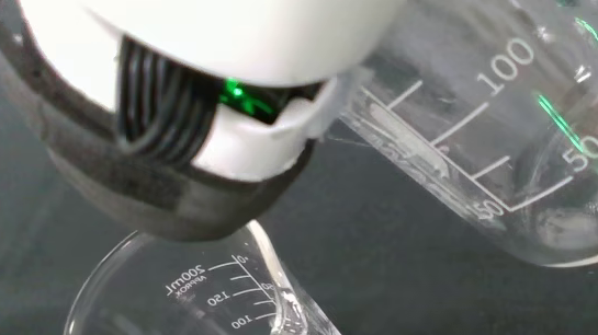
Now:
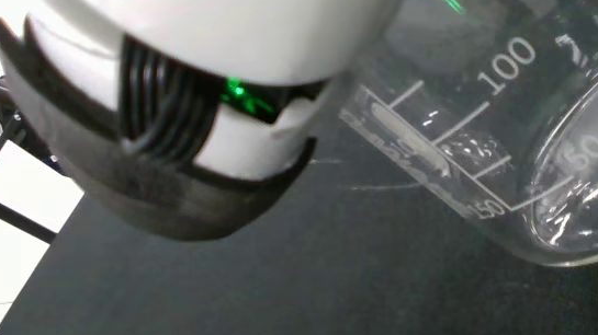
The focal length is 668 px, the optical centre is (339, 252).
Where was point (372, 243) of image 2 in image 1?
[362, 178]
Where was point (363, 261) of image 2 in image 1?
[356, 188]
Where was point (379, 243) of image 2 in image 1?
[367, 179]
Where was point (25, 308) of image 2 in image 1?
out of view
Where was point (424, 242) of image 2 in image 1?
[404, 184]
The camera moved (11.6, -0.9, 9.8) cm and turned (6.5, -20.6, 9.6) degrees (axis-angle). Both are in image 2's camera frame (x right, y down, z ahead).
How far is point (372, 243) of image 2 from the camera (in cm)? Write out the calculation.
In image 1: (362, 178)
Lens distortion: small
Without the rotation = (362, 178) rotated by (-6.5, 20.6, -9.6) degrees = (607, 227)
Parallax in x = 607 - 372 = 235 px
Pixels from centre = 607 - 339 = 268 px
Depth = (focal length * move right - pixels from centre * move ahead) / parallax = (668 * 11.6 - 268 * 9.8) / 235 = (7748.8 - 2626.4) / 235 = 5122.4 / 235 = 21.8 cm
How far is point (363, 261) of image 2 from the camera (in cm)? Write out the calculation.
In image 1: (356, 188)
Lens distortion: small
Without the rotation = (356, 188) rotated by (-6.5, 20.6, -9.6) degrees = (602, 239)
Parallax in x = 602 - 363 = 239 px
Pixels from centre = 602 - 339 = 263 px
Depth = (focal length * move right - pixels from centre * move ahead) / parallax = (668 * 11.6 - 263 * 9.8) / 239 = (7748.8 - 2577.4) / 239 = 5171.4 / 239 = 21.6 cm
